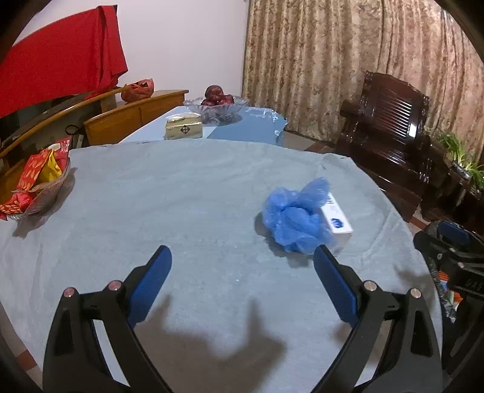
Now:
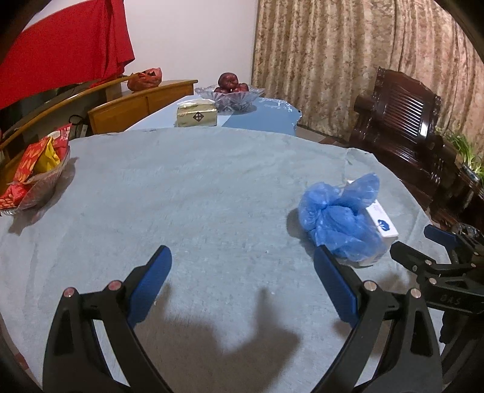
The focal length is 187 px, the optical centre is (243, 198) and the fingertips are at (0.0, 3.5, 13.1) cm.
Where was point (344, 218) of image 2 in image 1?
[298, 218]
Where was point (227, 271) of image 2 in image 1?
[201, 262]
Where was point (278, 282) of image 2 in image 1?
[243, 272]
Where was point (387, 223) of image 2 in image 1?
[341, 221]
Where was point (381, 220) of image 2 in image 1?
[335, 219]
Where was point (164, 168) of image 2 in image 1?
[154, 178]
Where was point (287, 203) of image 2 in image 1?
[257, 206]
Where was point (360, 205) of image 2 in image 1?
[314, 206]
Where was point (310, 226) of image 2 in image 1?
[270, 225]
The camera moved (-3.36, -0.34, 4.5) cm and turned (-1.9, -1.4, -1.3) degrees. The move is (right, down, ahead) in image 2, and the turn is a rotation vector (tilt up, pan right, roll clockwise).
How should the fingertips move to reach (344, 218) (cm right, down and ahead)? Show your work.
Match in image 1: (298, 218)
Lens distortion: too large to triangulate
Depth by eye ≈ 17.7 cm
Right of the camera ≈ 10.7 cm
Down from the camera ≈ 2.1 cm
Offset = (right, down, depth) - fingertips = (10.7, 2.1, 17.7) - (0.0, 3.5, 13.1) = (10.7, -1.4, 4.6) cm
Between the fingers? no
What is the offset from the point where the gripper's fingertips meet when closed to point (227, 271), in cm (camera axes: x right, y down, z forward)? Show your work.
Match in image 1: (201, 262)
Lens distortion: too large to triangulate
Depth by eye ≈ 19.0 cm
Right of the camera ≈ -1.7 cm
Down from the camera ≈ 7.8 cm
Offset = (right, down, depth) - fingertips = (-1.7, 7.8, 19.0) - (0.0, 3.5, 13.1) = (-1.7, 4.3, 5.9) cm
Between the fingers? no
